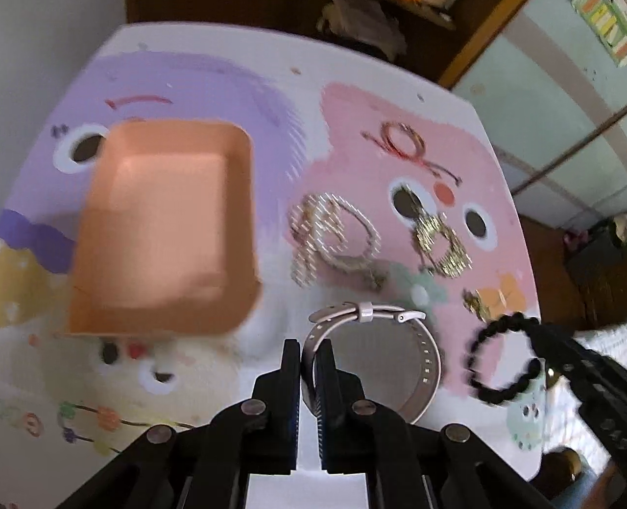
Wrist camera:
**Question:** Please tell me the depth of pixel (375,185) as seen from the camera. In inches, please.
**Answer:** 12.4

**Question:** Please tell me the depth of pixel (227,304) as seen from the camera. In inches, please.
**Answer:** 8.6

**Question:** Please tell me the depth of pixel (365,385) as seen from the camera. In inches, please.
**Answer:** 5.4

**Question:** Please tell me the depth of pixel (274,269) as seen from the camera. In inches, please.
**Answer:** 9.6

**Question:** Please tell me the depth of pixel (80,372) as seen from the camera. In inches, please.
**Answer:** 6.4

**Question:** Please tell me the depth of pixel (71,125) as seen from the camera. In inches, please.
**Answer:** 9.1

